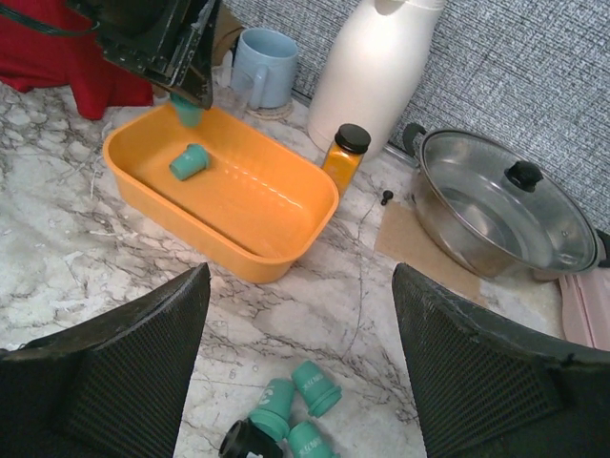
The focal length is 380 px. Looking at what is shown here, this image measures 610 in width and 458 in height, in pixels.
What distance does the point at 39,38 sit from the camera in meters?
0.491

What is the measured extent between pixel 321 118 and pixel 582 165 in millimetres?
412

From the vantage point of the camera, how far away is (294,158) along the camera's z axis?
1.495ft

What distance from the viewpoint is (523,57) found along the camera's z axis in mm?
530

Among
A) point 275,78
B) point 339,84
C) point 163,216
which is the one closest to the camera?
point 163,216

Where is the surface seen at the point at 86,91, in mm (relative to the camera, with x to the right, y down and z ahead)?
(-277, -175, 464)

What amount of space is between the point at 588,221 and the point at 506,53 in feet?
0.878

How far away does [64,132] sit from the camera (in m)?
0.462

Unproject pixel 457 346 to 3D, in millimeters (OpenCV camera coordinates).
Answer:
(34, 27, 85)

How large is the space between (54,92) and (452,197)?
1.953 feet

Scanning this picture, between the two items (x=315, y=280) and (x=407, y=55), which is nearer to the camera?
(x=315, y=280)

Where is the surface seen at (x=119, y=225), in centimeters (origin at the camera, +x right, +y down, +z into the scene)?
(-20.4, -0.6, 40.5)

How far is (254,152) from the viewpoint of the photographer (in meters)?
0.476

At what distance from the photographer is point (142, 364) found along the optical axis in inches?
3.54

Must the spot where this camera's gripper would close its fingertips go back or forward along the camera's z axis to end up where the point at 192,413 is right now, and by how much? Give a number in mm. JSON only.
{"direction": "forward", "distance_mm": 166}

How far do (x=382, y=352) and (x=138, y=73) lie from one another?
1.158 feet

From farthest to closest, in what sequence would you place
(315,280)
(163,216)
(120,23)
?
1. (315,280)
2. (163,216)
3. (120,23)

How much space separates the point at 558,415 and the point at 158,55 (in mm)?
318

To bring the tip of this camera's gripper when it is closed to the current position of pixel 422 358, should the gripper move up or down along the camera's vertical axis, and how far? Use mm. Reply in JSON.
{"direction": "down", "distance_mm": 20}

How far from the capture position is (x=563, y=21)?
19.13 inches

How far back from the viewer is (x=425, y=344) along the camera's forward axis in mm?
107

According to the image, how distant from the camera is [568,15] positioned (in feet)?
1.576

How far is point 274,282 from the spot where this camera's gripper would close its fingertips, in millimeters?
273

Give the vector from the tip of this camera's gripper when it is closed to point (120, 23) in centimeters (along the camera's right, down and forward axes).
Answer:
(-13.1, -17.0, 12.2)

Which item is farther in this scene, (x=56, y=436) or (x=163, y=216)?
(x=163, y=216)

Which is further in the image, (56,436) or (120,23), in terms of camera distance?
(120,23)

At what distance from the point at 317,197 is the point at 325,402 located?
23.6 cm
